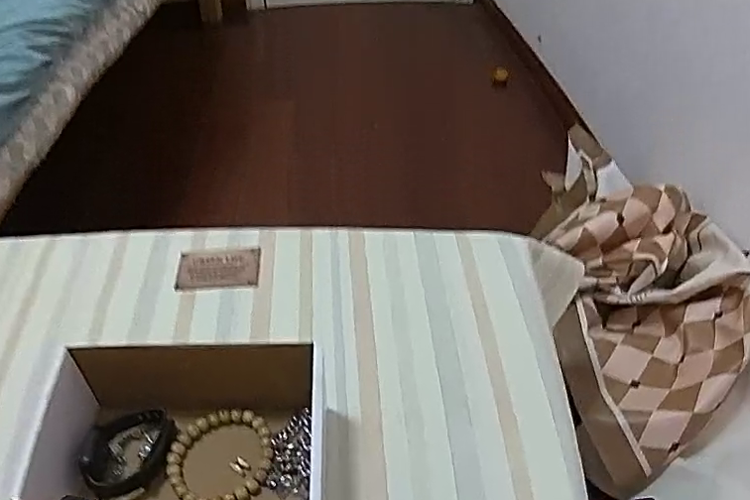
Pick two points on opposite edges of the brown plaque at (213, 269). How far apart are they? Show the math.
True size ≈ 7.5 cm
Edges: (178, 272), (260, 267)
Size in the image = √((260 − 178)² + (272 − 267)²) = 82 px
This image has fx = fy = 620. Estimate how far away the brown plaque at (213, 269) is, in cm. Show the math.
Depth = focal length × true size / size in the image = 620 × 7.5 / 82 = 56.7 cm
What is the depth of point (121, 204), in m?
1.358
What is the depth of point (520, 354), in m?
0.464
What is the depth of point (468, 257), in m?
0.539
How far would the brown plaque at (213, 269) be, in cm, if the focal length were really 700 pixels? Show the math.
Depth = focal length × true size / size in the image = 700 × 7.5 / 82 = 64.0 cm
